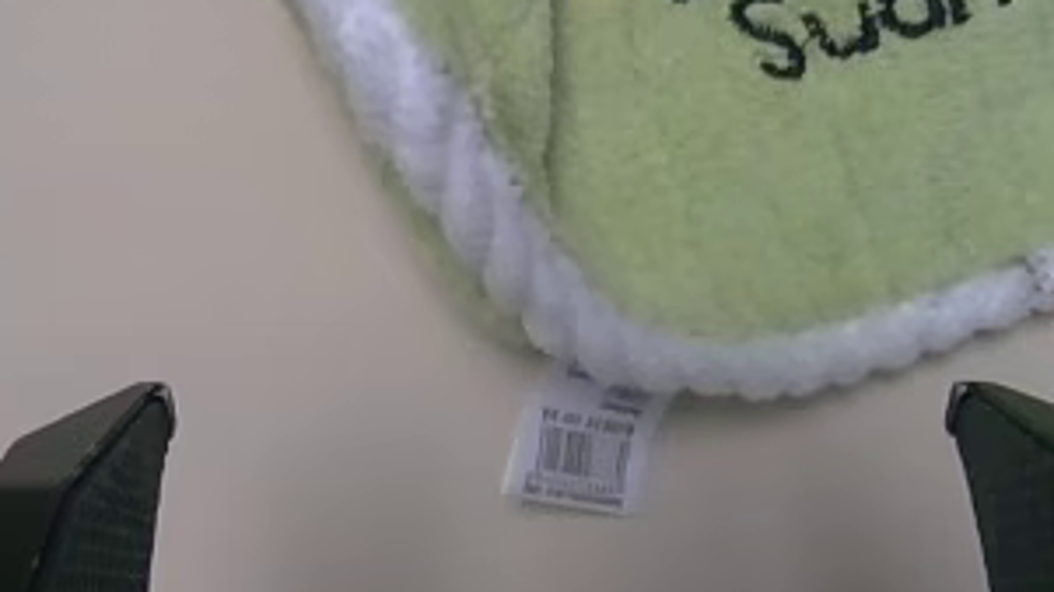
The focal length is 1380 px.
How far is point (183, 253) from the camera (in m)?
0.20
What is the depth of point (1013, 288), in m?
0.20
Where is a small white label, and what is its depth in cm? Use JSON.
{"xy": [579, 450], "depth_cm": 20.5}
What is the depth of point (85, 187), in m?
0.20
